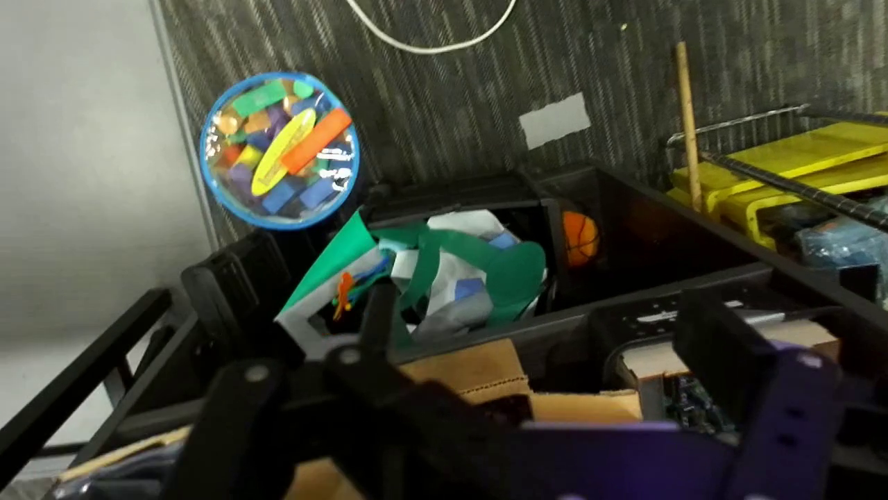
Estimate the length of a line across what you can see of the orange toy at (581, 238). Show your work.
True size ~ 12.3 cm
Endpoints: (578, 213), (585, 263)
Size in pixels = sqrt((585 - 578)**2 + (263 - 213)**2) = 50 px
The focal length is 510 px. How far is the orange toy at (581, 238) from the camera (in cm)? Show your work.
Distance from the camera = focal length * true size / size in pixels = 510 * 12.3 / 50 = 125.5 cm
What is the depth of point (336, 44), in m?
1.302
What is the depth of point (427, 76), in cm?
134.1
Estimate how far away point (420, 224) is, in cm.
97.3
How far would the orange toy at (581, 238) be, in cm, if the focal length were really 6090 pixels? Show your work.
Distance from the camera = focal length * true size / size in pixels = 6090 * 12.3 / 50 = 1498.1 cm
